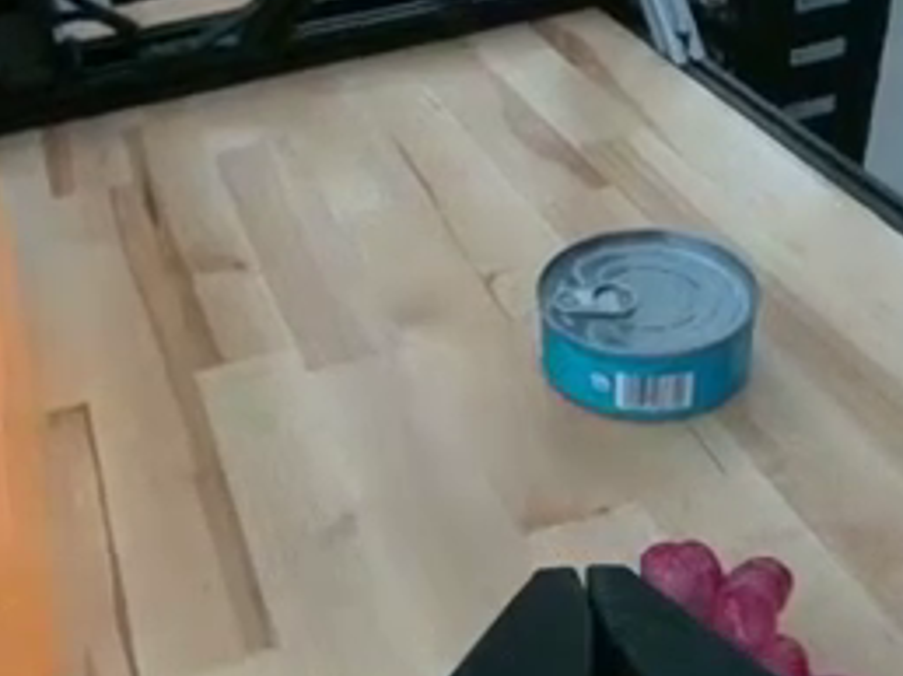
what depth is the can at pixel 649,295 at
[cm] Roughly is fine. 44
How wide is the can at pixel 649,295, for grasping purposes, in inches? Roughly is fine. 3
